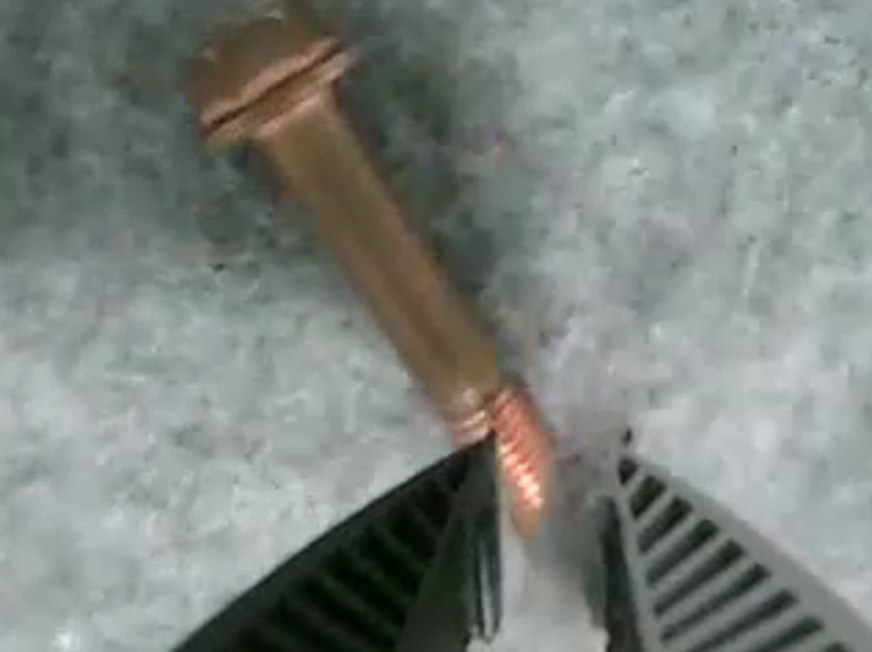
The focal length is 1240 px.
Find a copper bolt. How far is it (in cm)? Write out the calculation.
Location: (353, 215)
Edge pixels: (224, 27), (552, 435)
Size in the image = √((552 - 224)² + (435 - 27)²) = 523 px
Actual size ≈ 5.6 cm
Depth = focal length × actual size / size in the image = 1240 × 5.6 / 523 = 13.3 cm
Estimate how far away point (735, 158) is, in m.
0.14
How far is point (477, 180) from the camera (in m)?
0.14
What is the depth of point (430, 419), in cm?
14.0
